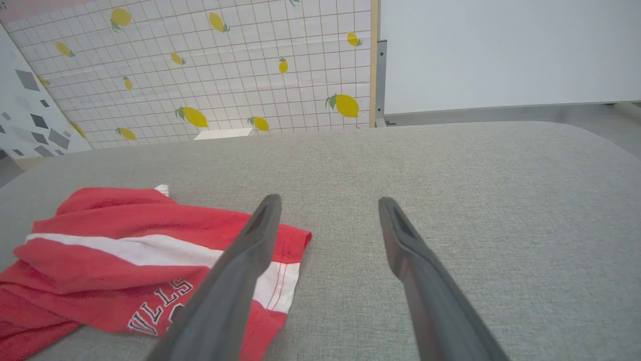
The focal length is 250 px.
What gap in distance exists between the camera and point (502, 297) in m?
0.18

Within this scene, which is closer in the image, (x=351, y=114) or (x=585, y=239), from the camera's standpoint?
(x=585, y=239)

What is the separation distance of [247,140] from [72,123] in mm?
1136

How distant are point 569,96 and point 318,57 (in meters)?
1.02

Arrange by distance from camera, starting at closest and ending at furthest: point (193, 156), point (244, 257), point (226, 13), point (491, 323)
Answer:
point (244, 257), point (491, 323), point (193, 156), point (226, 13)

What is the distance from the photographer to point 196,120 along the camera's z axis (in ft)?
3.21

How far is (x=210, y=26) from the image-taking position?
2.497 feet

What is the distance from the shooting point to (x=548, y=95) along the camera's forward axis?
96.1 cm

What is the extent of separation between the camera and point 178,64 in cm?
84.4

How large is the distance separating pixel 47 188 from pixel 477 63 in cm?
125.0

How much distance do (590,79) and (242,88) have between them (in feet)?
4.36

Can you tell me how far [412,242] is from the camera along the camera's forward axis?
0.08 m

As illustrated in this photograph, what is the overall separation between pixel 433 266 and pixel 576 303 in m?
0.19

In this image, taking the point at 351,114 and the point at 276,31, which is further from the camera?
the point at 351,114

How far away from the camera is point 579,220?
22.1 centimetres

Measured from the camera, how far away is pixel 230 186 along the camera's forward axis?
31.3cm

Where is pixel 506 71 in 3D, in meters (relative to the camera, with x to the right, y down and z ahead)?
(0.710, -0.416, 0.921)

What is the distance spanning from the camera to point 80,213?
8.29 inches

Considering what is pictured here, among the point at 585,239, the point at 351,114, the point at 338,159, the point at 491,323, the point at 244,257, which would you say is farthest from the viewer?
the point at 351,114

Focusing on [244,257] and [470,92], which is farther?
[470,92]

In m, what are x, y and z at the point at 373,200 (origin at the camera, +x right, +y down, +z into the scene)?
(0.057, 0.022, 0.263)

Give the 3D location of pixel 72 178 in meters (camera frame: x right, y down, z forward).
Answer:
(-0.402, -0.003, 0.388)

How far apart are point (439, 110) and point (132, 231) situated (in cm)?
111.9
